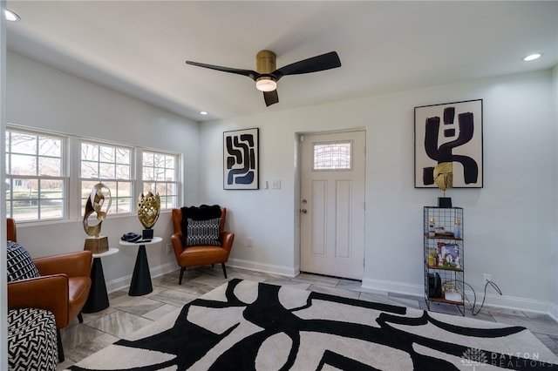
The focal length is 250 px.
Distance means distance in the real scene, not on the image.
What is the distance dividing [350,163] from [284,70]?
6.31 feet

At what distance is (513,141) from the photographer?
8.56 ft

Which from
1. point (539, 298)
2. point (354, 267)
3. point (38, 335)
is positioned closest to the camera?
point (38, 335)

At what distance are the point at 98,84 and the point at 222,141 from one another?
1839 mm

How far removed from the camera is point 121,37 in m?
2.01

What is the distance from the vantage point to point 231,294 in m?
2.81

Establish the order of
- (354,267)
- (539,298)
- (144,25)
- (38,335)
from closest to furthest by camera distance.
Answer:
(38,335) → (144,25) → (539,298) → (354,267)

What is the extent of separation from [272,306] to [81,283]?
1744 millimetres

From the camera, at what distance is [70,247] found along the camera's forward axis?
2.67 meters

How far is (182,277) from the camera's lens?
11.4 feet

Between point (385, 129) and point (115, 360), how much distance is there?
3481 millimetres

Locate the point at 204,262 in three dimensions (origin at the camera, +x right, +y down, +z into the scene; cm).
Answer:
(-102, 105, 336)

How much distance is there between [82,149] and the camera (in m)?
2.85

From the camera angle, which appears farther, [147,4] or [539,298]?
[539,298]

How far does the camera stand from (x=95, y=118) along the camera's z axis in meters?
2.91

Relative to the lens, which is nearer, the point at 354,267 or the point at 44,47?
the point at 44,47

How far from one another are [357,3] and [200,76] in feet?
5.58

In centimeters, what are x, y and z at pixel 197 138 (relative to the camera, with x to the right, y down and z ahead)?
(-148, -84, 446)

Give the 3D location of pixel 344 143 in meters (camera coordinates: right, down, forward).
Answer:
(0.96, -0.62, 3.60)

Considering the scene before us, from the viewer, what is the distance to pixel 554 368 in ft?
5.37

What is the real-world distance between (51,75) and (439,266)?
449 cm

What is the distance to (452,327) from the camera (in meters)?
2.12
